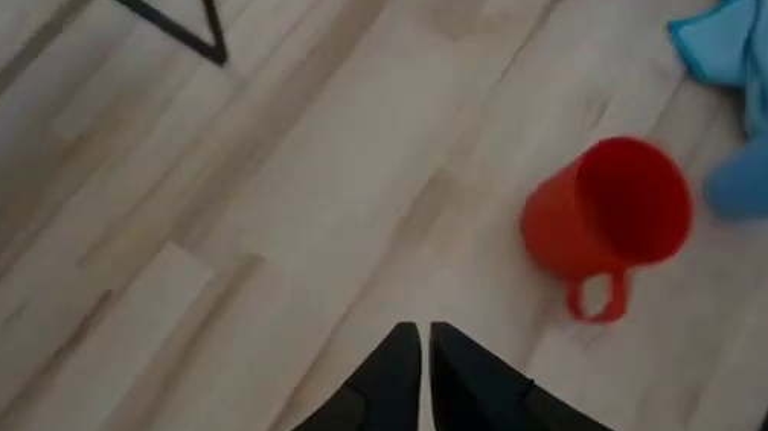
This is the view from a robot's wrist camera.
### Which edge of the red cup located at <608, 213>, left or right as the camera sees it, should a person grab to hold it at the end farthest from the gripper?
right

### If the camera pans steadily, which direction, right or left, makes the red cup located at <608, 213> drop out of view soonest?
left

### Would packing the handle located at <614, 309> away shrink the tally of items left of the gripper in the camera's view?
no

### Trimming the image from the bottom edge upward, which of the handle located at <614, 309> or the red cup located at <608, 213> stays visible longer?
the red cup

